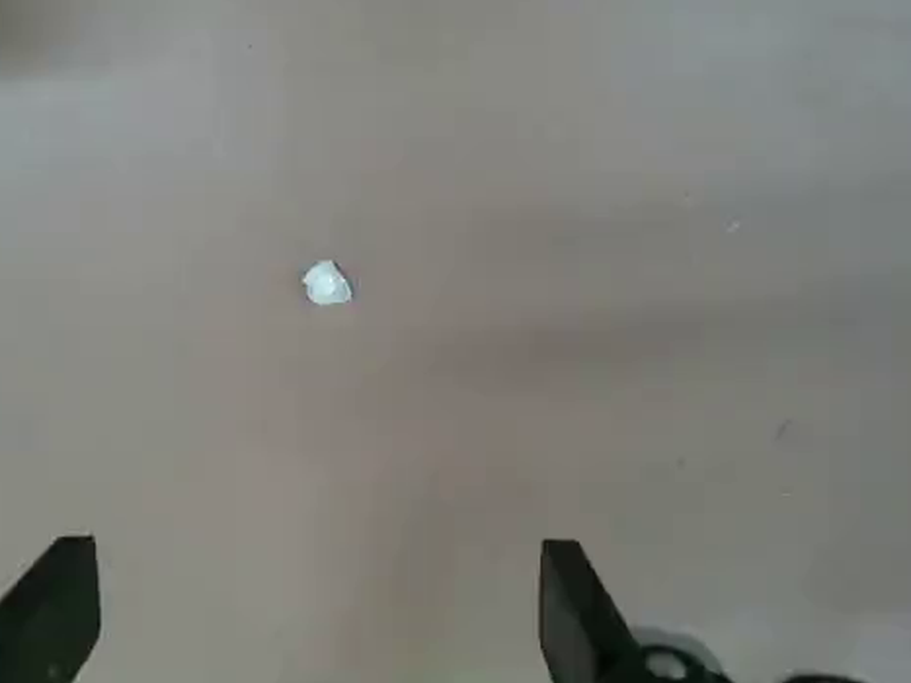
Input: How much does the wrist need to advance for the fingertips to be even with the small white scrap near (324, 280) in cm? Leave out the unit.
Output: 42.0
